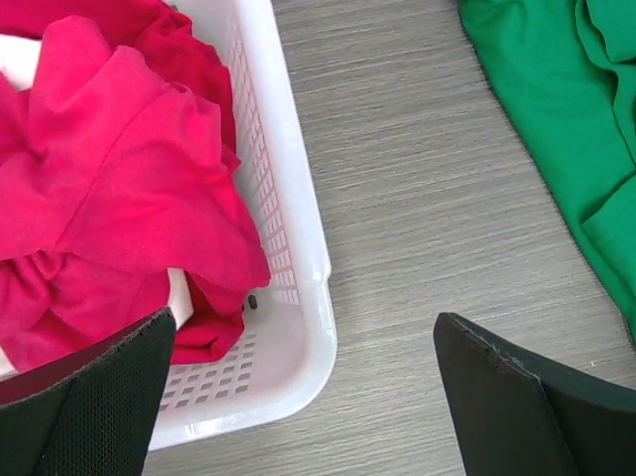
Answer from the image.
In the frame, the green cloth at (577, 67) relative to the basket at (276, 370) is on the right.
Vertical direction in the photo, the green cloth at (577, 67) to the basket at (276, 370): down.
